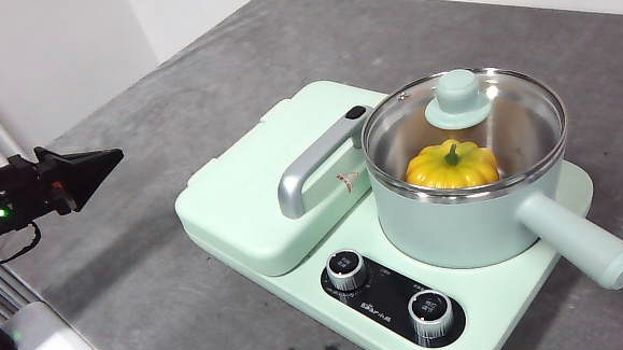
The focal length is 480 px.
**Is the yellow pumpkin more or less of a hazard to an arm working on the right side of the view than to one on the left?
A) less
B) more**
B

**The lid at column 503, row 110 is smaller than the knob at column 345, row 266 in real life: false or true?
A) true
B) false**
B

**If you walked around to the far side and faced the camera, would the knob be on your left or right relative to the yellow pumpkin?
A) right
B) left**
A

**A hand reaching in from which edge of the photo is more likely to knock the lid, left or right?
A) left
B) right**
B

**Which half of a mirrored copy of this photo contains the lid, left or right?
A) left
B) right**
A

